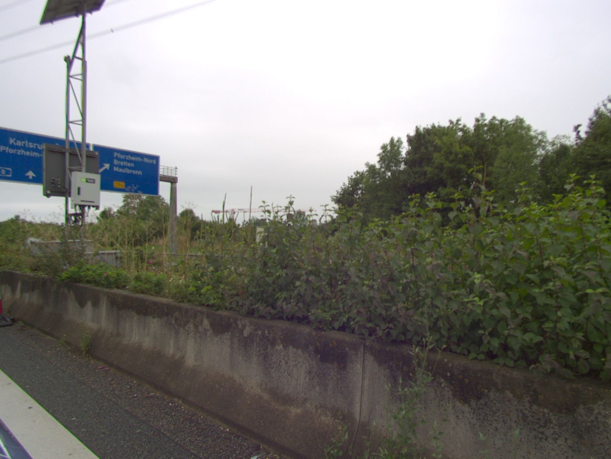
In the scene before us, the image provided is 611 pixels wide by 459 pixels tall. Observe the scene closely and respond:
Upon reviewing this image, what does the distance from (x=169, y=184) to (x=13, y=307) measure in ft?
130

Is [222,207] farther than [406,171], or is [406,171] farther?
[406,171]

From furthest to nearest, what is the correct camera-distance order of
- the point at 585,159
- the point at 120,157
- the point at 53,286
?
the point at 120,157 → the point at 585,159 → the point at 53,286

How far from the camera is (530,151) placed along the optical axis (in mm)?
26456

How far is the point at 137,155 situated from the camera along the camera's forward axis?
4148cm

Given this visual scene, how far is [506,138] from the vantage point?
95.2 feet

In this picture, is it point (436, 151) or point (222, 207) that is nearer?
point (222, 207)

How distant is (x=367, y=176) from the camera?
1495 inches

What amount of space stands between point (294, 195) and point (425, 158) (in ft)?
107

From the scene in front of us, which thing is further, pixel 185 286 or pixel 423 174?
pixel 423 174

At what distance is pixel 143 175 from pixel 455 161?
30.4 m

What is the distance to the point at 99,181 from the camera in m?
8.92

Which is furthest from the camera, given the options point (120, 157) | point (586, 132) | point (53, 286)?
point (120, 157)

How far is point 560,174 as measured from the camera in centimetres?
2450

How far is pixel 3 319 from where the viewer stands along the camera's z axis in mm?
7099

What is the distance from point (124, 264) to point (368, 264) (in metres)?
5.12

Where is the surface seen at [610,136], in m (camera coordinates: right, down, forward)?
(17.17, -5.10, 22.35)

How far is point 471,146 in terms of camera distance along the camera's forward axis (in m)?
33.0

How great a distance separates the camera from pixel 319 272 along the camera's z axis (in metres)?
3.52

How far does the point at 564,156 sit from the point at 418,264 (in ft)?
97.8

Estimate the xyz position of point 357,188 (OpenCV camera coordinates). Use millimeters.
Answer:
(5845, -4411, 44514)

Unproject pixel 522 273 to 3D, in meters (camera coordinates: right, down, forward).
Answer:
(1.22, 0.24, 2.25)

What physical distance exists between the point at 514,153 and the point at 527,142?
968 mm
